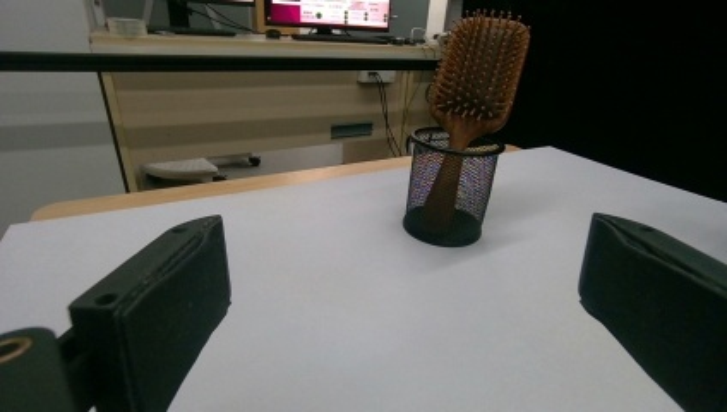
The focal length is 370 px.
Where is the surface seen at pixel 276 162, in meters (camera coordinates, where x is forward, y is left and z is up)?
(2.302, 0.539, 0.273)

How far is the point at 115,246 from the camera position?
0.332 meters

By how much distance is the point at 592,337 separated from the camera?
262 millimetres

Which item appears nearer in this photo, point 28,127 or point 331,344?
point 331,344

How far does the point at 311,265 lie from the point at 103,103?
1.213 meters

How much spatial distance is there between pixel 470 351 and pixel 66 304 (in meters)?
0.284

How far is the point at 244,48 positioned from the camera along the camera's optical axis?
129.4cm

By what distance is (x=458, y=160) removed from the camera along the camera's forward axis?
33.0cm

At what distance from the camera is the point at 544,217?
43.4 centimetres

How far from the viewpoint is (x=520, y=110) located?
4.093 feet

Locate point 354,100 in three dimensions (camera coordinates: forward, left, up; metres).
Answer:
(1.645, 0.045, 0.468)

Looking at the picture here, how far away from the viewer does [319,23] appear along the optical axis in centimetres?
173.9

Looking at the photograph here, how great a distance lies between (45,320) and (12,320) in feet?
0.066

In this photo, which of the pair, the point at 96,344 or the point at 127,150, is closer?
the point at 96,344

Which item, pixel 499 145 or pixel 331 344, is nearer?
pixel 331 344

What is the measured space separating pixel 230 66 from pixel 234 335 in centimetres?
98.2

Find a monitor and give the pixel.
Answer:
(328,14)

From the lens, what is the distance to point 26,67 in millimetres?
832
